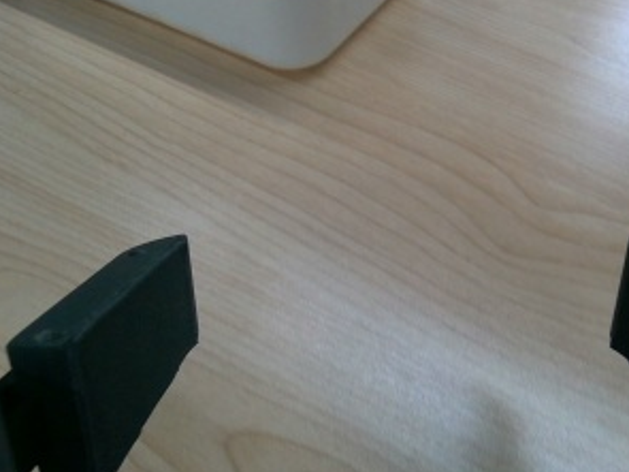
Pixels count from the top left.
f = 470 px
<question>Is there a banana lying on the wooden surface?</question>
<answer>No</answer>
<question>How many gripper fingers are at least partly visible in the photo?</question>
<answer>Two gripper fingers are visible.</answer>
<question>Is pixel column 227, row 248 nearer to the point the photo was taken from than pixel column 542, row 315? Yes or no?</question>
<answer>No.</answer>
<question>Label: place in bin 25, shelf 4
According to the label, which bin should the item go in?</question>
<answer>Bin 25</answer>
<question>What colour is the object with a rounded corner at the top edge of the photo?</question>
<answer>White</answer>
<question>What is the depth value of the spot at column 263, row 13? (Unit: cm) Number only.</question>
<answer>17.7</answer>
